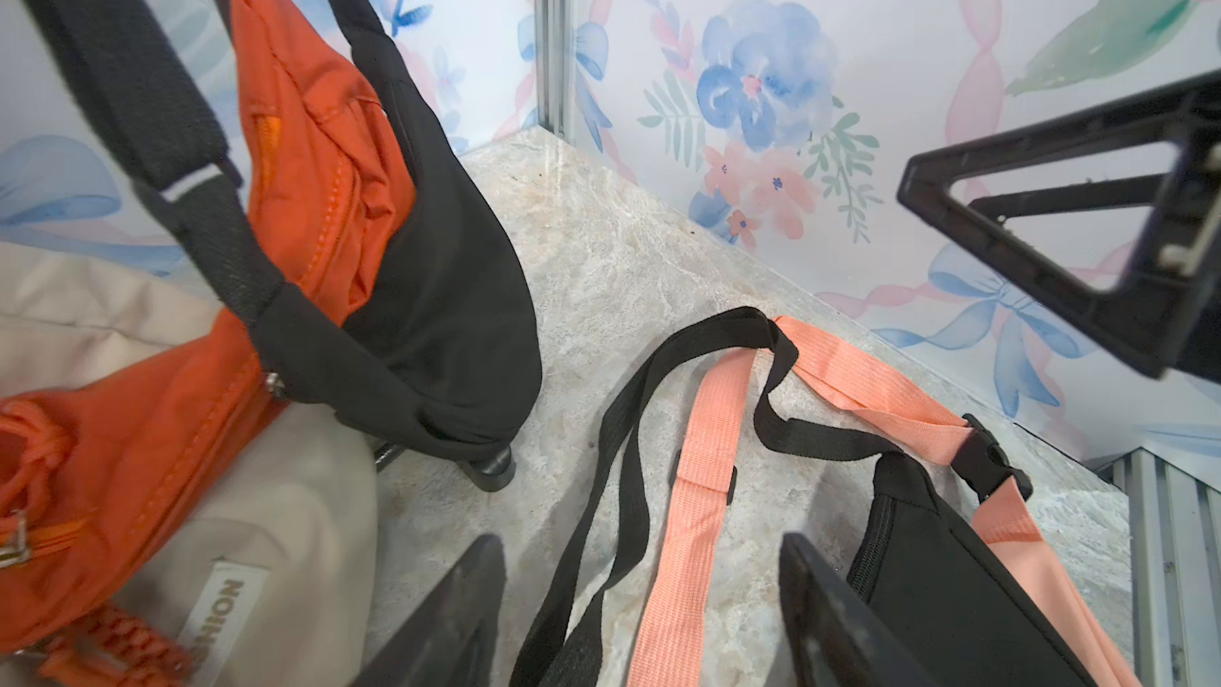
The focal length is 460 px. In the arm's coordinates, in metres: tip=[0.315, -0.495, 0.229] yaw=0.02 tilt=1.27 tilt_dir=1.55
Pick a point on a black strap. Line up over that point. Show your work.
Black strap: pixel (559, 662)
Going straight down, the gripper lands: below the picture
Error right in the picture: about -0.018 m
Error up in the picture: about 0.005 m
Picture right, in the arm's axes = (cos(yaw), sin(yaw)) = (cos(0.02), sin(0.02)) = (1.000, 0.020)
Picture up, in the arm's axes = (-sin(yaw), cos(yaw)) = (-0.020, 1.000)
Move = error right * picture right + error up * picture up = -0.018 * (1.000, 0.020) + 0.005 * (-0.020, 1.000) = (-0.018, 0.005) m
Target = tip + move = (0.315, -0.495) + (-0.018, 0.005) = (0.297, -0.490) m
Length of the move = sqrt((-0.018)^2 + 0.005^2) = 0.019 m
Lined up to begin with (within 0.02 m)? 0.019 < 0.02, so yes
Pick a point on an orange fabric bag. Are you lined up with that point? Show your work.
Orange fabric bag: pixel (160, 413)
Going straight down, the gripper lands: below the picture
Error right in the picture: about -0.182 m
Error up in the picture: about 0.065 m
Picture right, in the arm's axes = (cos(yaw), sin(yaw)) = (cos(0.02), sin(0.02)) = (1.000, 0.020)
Picture up, in the arm's axes = (-sin(yaw), cos(yaw)) = (-0.020, 1.000)
Move = error right * picture right + error up * picture up = -0.182 * (1.000, 0.020) + 0.065 * (-0.020, 1.000) = (-0.183, 0.061) m
Target = tip + move = (0.315, -0.495) + (-0.183, 0.061) = (0.132, -0.434) m
Length of the move = sqrt((-0.183)^2 + 0.061^2) = 0.193 m
Lined up (within 0.02 m)? 0.193 >= 0.02, so no
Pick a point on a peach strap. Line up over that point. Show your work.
Peach strap: pixel (845, 376)
Going straight down, the gripper lands: below the picture
Error right in the picture: about 0.195 m
Error up in the picture: about 0.195 m
Picture right, in the arm's axes = (cos(yaw), sin(yaw)) = (cos(0.02), sin(0.02)) = (1.000, 0.020)
Picture up, in the arm's axes = (-sin(yaw), cos(yaw)) = (-0.020, 1.000)
Move = error right * picture right + error up * picture up = 0.195 * (1.000, 0.020) + 0.195 * (-0.020, 1.000) = (0.191, 0.199) m
Target = tip + move = (0.315, -0.495) + (0.191, 0.199) = (0.506, -0.296) m
Length of the move = sqrt(0.191^2 + 0.199^2) = 0.276 m
Lined up to begin with (within 0.02 m)? 0.276 >= 0.02, so no
